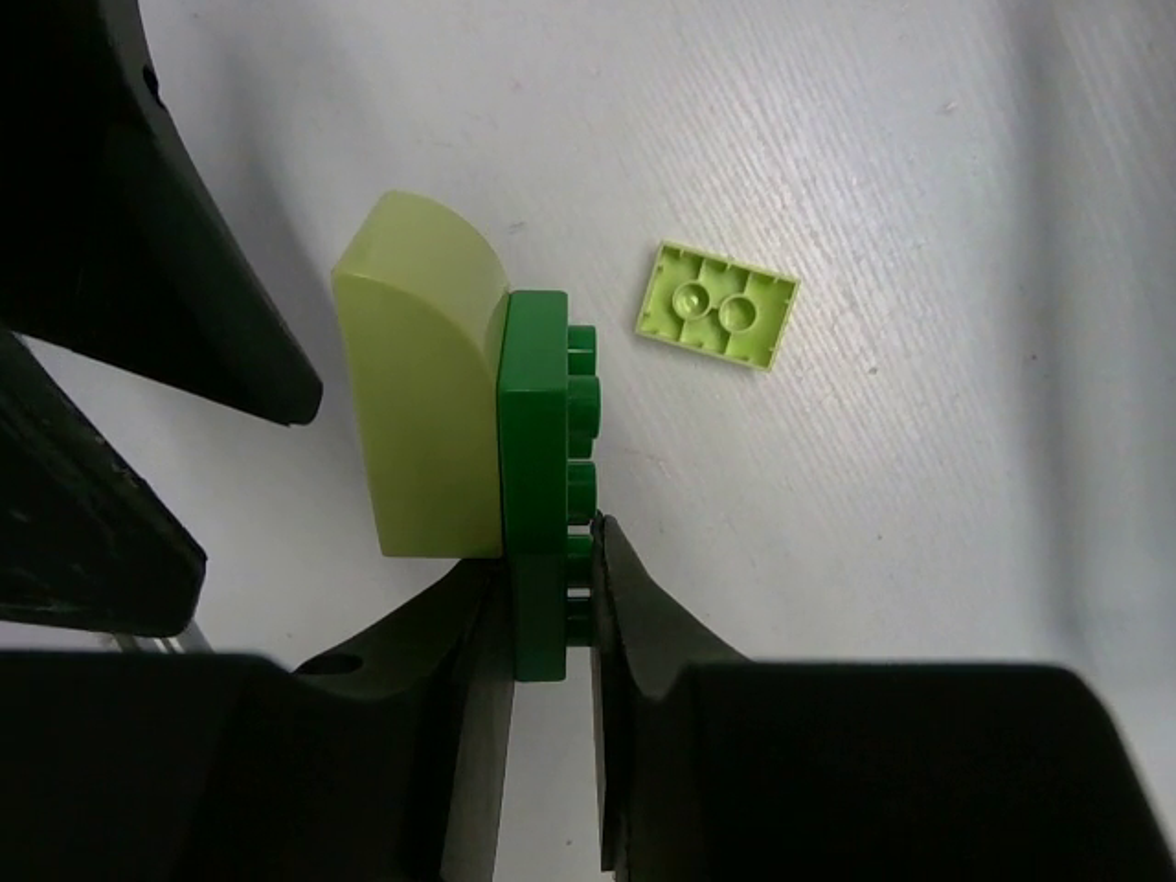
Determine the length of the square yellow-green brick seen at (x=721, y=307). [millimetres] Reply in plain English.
Based on the photo, the length of the square yellow-green brick seen at (x=721, y=307) is estimated at 47 mm.
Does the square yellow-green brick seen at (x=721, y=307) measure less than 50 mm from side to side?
Yep.
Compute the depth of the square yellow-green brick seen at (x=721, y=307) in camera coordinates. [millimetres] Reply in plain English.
The square yellow-green brick seen at (x=721, y=307) has a depth from the camera of 238 mm.
